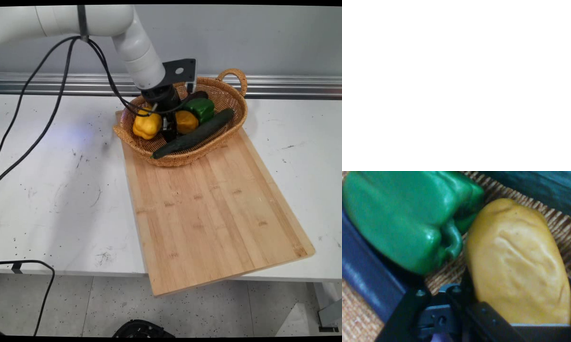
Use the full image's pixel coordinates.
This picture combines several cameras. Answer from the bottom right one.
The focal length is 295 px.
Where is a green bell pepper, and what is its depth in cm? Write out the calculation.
Position in the image: (407, 201)
Edges: (348, 173), (461, 236)
Size in pixels = sqrt((461 - 348)^2 + (236 - 173)^2) = 129 px
Actual size ≈ 7.9 cm
Depth = focal length * actual size / size in pixels = 295 * 7.9 / 129 = 18.1 cm
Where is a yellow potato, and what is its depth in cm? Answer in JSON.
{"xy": [517, 264], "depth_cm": 13.3}
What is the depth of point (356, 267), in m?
0.190
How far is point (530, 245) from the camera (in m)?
0.135
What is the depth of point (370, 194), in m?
0.176
